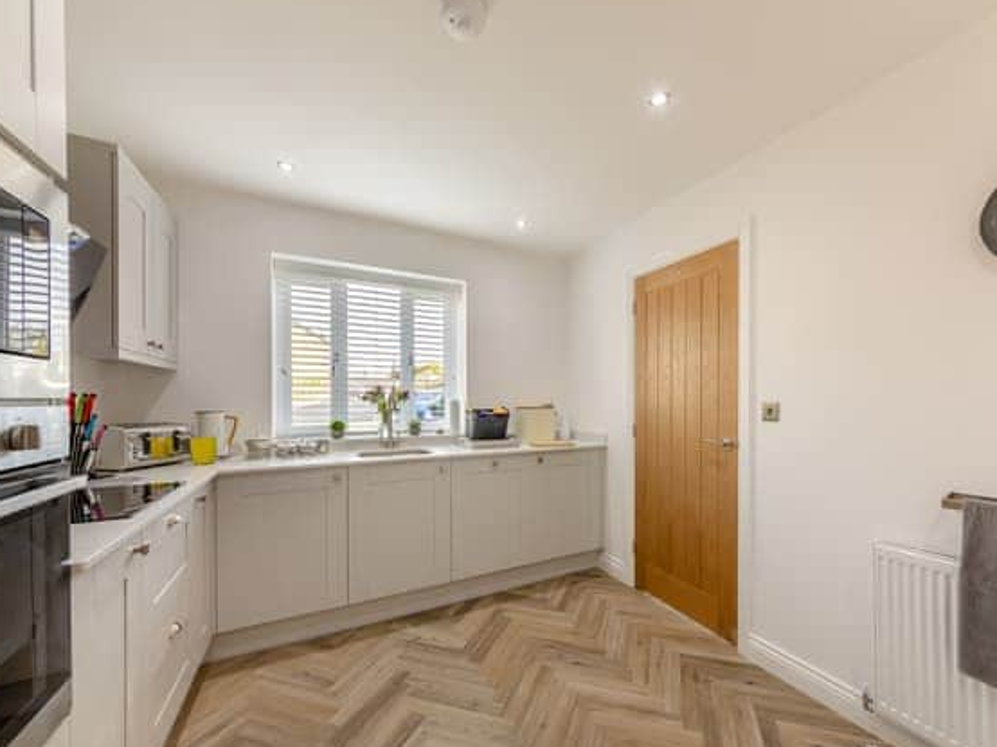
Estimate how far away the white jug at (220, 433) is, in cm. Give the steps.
Edges: (219, 409), (219, 458)
True size ≈ 26.6 cm
Size in the image = 458 - 409 = 49 px
Focal length ≈ 440 px
Distance from the camera = focal length · true size / size in the image = 440 · 26.6 / 49 = 238.9 cm
